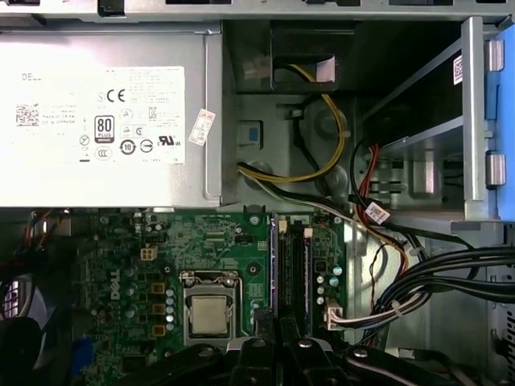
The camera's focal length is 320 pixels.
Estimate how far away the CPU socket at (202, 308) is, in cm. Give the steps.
True span ≈ 4.5 cm
Edge pixels: (183, 308), (236, 308)
Span in pixels = 236 − 183 = 53 px
Distance from the camera = focal length × true span / span in pixels = 320 × 4.5 / 53 = 27.2 cm
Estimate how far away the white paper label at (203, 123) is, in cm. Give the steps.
True span ≈ 1.5 cm
Edge pixels: (195, 143), (208, 111)
Span in pixels = √((208 − 195)² + (143 − 111)²) = 35 px
Distance from the camera = focal length × true span / span in pixels = 320 × 1.5 / 35 = 13.7 cm
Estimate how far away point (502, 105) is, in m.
0.133
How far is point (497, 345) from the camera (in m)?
0.292
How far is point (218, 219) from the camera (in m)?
0.280
